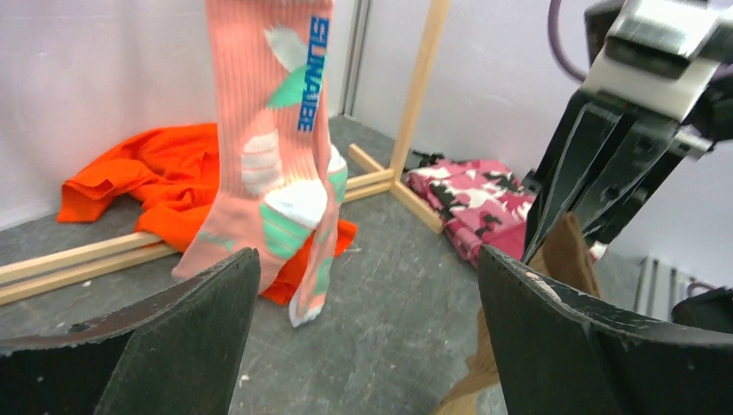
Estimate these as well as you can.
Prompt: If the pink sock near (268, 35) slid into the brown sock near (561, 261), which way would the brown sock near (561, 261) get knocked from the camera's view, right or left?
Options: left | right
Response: right

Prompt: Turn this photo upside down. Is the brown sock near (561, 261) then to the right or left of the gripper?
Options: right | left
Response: left

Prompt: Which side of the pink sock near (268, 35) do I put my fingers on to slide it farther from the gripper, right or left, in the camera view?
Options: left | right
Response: right

